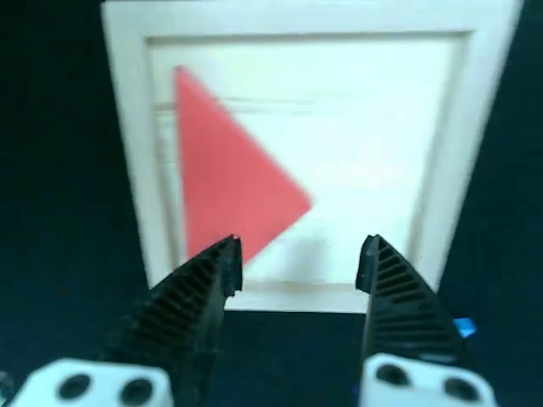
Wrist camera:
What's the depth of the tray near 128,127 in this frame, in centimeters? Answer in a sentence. The tray near 128,127 has a depth from the camera of 14.4 centimeters.
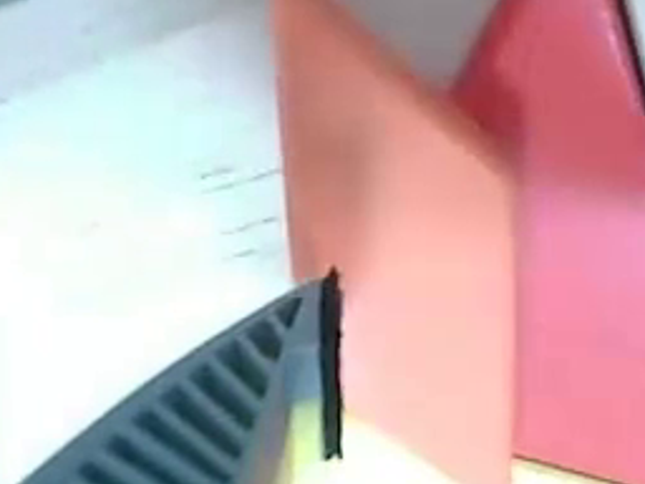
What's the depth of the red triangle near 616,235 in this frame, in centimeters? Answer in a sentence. The red triangle near 616,235 has a depth from the camera of 13.6 centimeters.
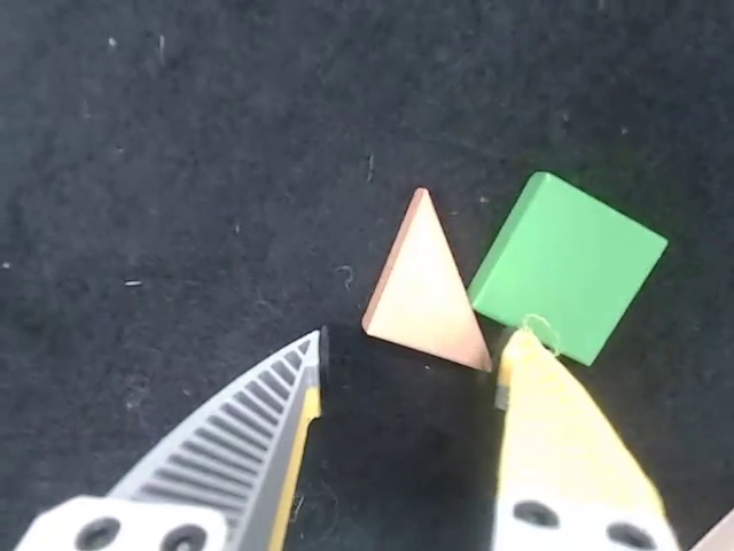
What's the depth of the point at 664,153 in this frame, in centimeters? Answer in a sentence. The point at 664,153 has a depth from the camera of 12.7 centimeters.
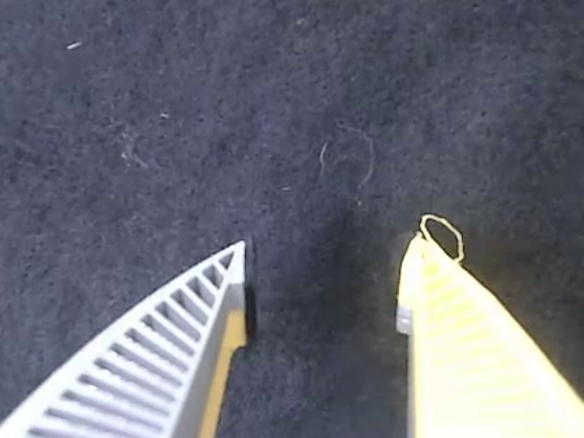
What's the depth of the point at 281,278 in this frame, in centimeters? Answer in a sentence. The point at 281,278 has a depth from the camera of 15.1 centimeters.
